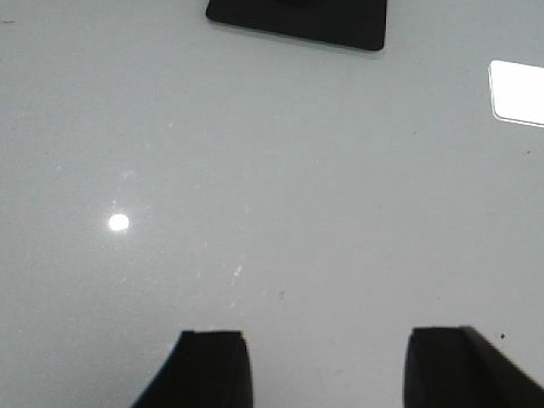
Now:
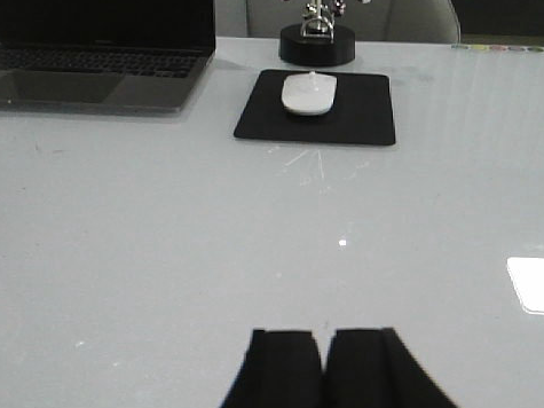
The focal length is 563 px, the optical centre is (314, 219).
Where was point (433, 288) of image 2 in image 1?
[388, 255]
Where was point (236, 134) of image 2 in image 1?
[209, 14]
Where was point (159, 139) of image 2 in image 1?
[123, 11]
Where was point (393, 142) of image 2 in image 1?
[382, 46]
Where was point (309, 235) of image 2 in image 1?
[278, 177]
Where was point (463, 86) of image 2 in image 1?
out of view
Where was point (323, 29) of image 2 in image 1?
out of view
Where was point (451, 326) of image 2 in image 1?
[397, 302]
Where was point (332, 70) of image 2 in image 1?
out of view
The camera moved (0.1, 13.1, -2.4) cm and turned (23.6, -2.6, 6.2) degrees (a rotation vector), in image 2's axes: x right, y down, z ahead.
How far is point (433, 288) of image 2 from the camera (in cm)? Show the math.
In image 1: (388, 255)
Lens distortion: small
Without the rotation = (388, 255) rotated by (-23.6, 2.6, -6.2) degrees = (443, 498)
Shift in y = 498 - 288 = 210 px
Pixels from centre = 498 - 219 = 279 px
Depth = (focal length * move down - pixels from centre * move ahead) / shift = (563 * 13.1 - 279 * (-2.4)) / 210 = (7375.3 - (-669.6)) / 210 = 8044.9 / 210 = 38.3 cm
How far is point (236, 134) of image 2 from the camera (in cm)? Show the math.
In image 1: (209, 14)
Lens distortion: small
Without the rotation = (209, 14) rotated by (-23.6, 2.6, -6.2) degrees = (233, 265)
Shift in y = 265 - 134 = 131 px
Pixels from centre = 265 - 219 = 46 px
Depth = (focal length * move down - pixels from centre * move ahead) / shift = (563 * 13.1 - 46 * (-2.4)) / 131 = (7375.3 - (-110.4)) / 131 = 7485.7 / 131 = 57.1 cm
